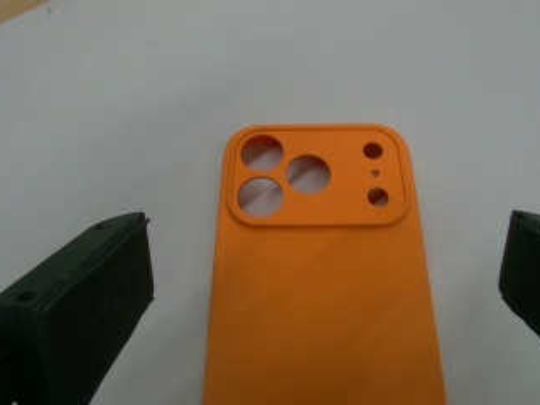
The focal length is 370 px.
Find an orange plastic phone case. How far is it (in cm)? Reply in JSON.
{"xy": [323, 340], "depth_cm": 11.9}
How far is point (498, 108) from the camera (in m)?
0.169
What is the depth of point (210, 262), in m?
0.143
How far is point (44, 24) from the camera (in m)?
0.199
